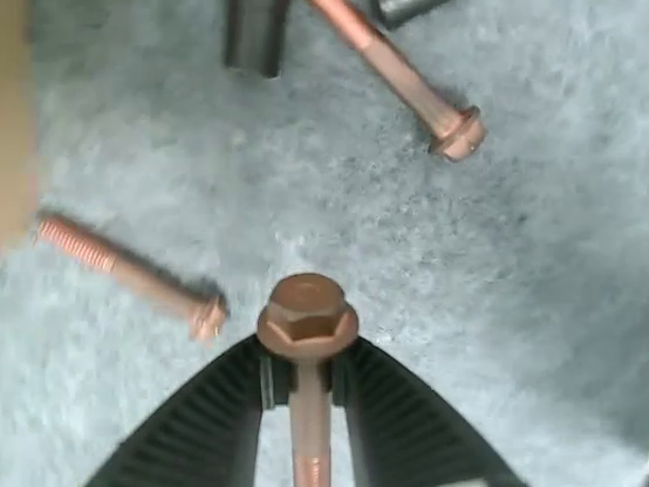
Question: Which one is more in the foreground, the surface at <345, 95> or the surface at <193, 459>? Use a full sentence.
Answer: Of the surface at <193, 459> and the surface at <345, 95>, the one nearer the lens is the surface at <193, 459>.

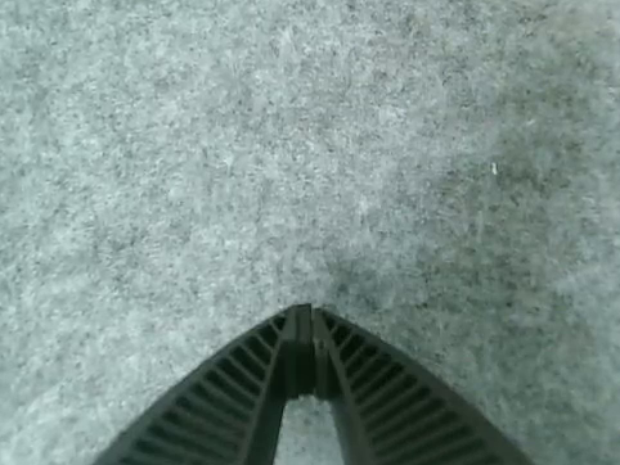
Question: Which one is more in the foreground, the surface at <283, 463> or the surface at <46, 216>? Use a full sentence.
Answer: Of the surface at <46, 216> and the surface at <283, 463>, the one nearer the lens is the surface at <283, 463>.

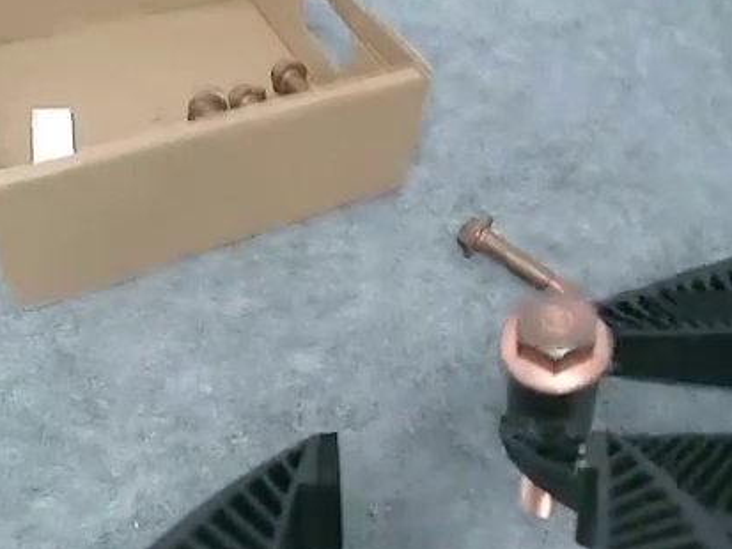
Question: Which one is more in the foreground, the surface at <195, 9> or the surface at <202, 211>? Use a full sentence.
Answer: Of the surface at <202, 211> and the surface at <195, 9>, the one nearer the lens is the surface at <202, 211>.

